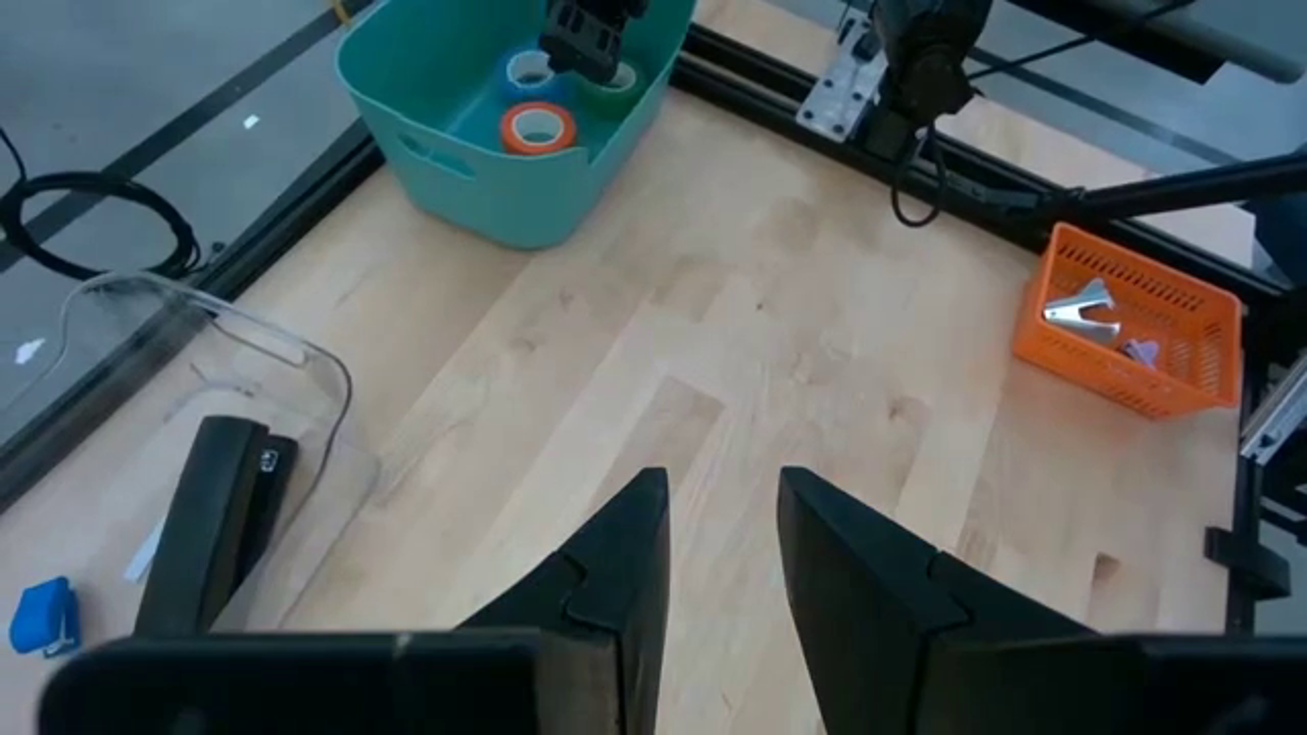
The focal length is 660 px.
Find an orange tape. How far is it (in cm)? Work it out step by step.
Pixel: (542, 115)
Edges: (501, 128), (574, 128)
Span in the image = 574 - 501 = 73 px
Physical span ≈ 6.1 cm
Depth = focal length · physical span / span in the image = 660 · 6.1 / 73 = 55.2 cm
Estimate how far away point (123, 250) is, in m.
1.446
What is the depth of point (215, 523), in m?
0.354
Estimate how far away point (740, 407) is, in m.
0.489
